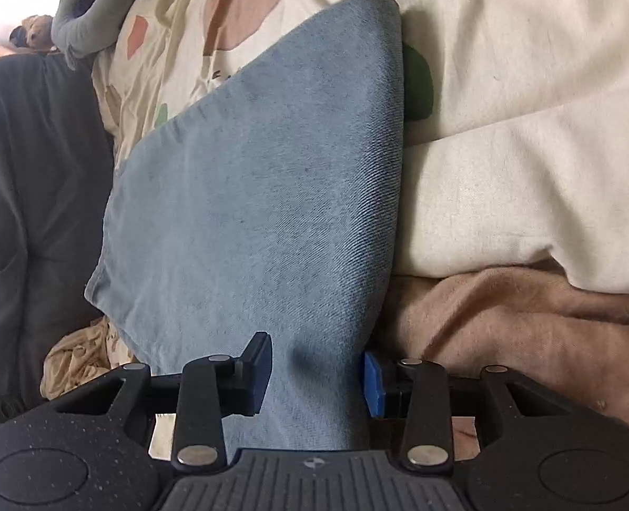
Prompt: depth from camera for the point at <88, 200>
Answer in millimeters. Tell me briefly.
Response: Maybe 751 millimetres.

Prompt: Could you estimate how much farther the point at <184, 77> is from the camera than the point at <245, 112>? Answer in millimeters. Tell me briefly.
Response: It's 215 millimetres deeper.

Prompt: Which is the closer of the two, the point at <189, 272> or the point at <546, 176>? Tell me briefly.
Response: The point at <546, 176> is closer to the camera.

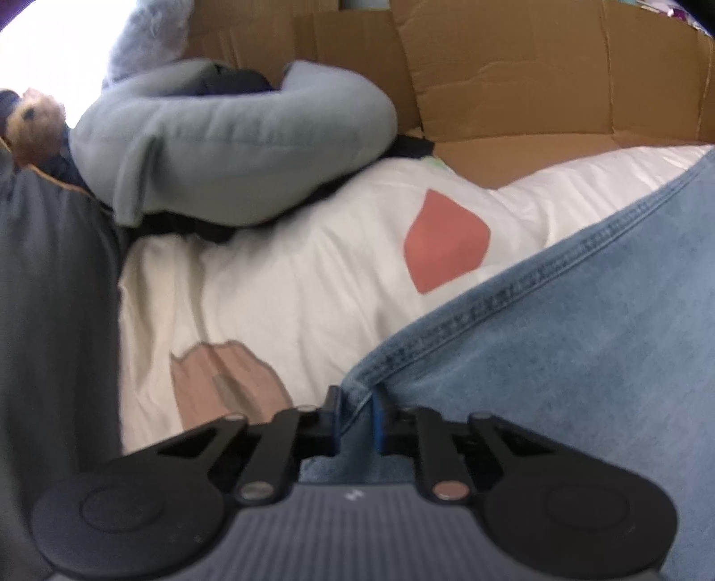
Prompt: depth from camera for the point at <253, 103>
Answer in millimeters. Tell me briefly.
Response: Maybe 183 millimetres.

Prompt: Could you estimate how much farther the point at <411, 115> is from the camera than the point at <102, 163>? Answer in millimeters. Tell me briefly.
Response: It's 233 millimetres deeper.

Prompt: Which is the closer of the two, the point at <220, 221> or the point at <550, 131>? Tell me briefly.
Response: The point at <220, 221> is closer to the camera.

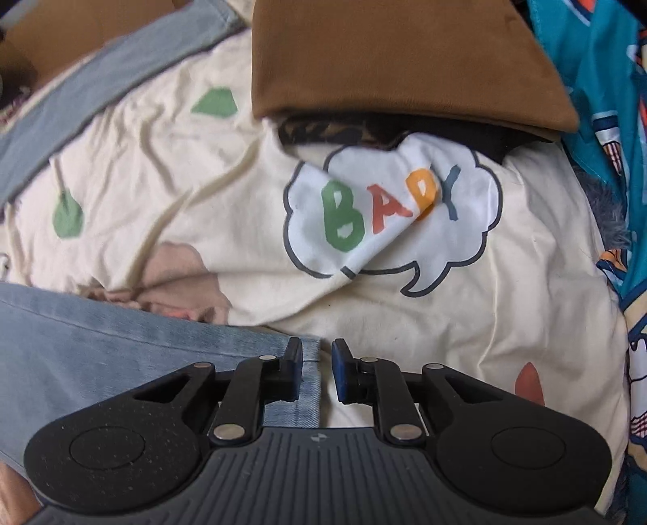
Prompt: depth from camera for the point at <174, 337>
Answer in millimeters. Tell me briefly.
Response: Maybe 201 millimetres.

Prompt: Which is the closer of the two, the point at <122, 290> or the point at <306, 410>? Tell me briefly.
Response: The point at <306, 410> is closer to the camera.

